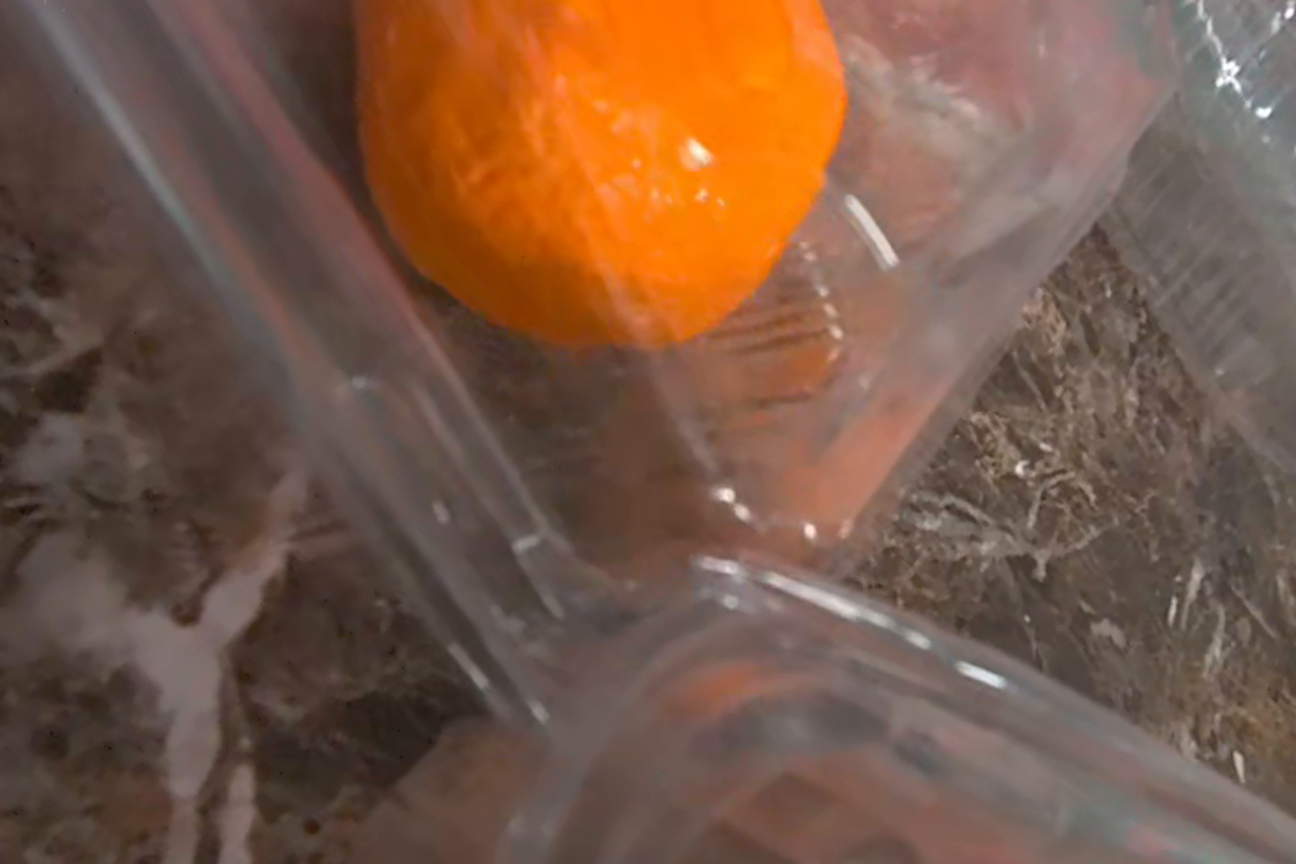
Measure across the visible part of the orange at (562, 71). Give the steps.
Real size ≈ 5.5 cm
Opposite edges: (357, 76), (840, 65)
Apparent size = √((840 − 357)² + (76 − 65)²) = 483 px
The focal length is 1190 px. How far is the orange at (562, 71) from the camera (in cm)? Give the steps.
Distance = focal length × real size / apparent size = 1190 × 5.5 / 483 = 13.6 cm
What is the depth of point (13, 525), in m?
0.111
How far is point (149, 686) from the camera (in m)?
0.117
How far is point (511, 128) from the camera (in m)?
0.127
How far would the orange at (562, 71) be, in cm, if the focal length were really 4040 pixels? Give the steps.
Distance = focal length × real size / apparent size = 4040 × 5.5 / 483 = 46.0 cm
